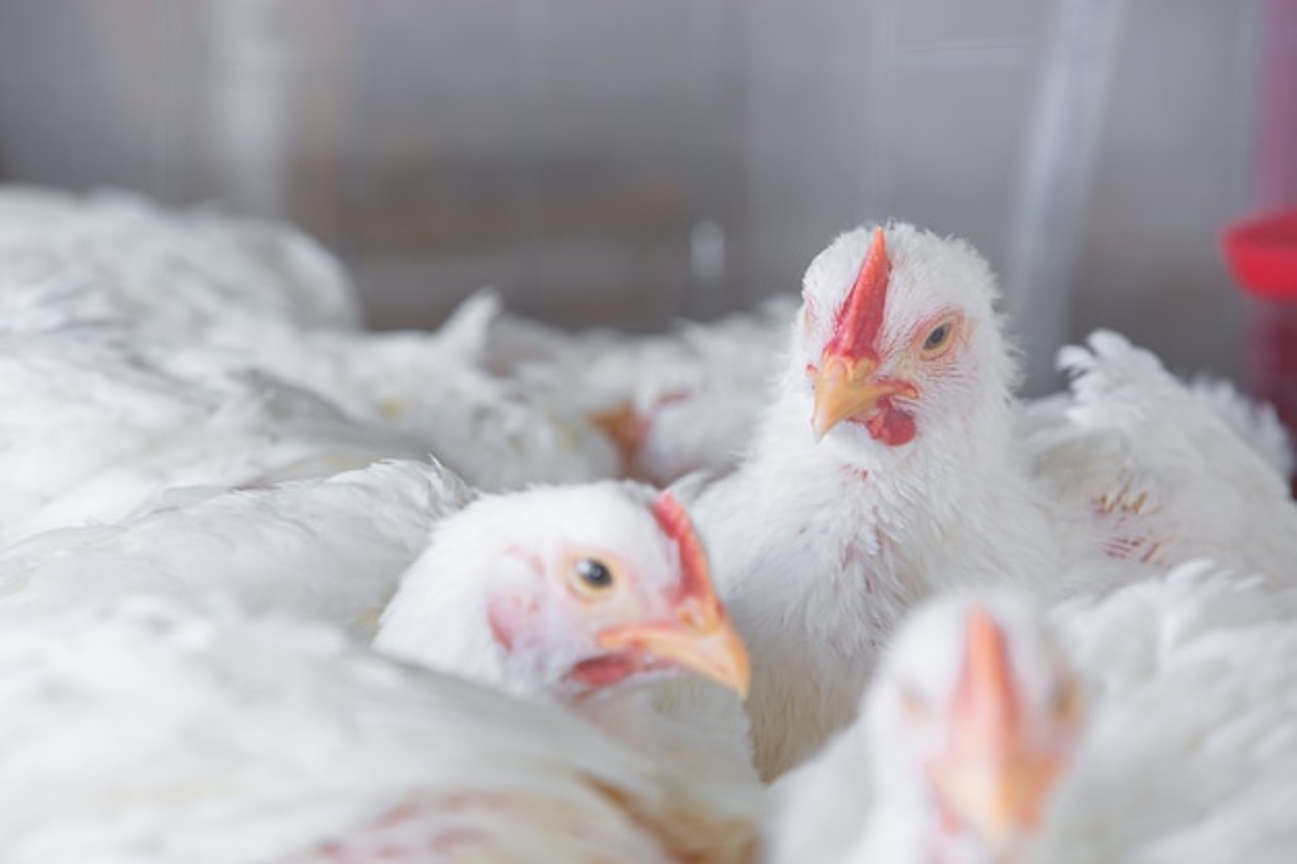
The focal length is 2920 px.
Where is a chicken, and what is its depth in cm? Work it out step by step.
Position in the image: (877, 481)
Edge pixels: (773, 775), (960, 245)
Span in the image = √((960 - 773)² + (775 - 245)²) = 562 px
True span ≈ 13.0 cm
Distance from the camera = focal length · true span / span in the image = 2920 · 13.0 / 562 = 67.5 cm
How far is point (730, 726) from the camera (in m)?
0.62
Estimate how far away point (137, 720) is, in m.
0.53
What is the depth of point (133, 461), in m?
0.74
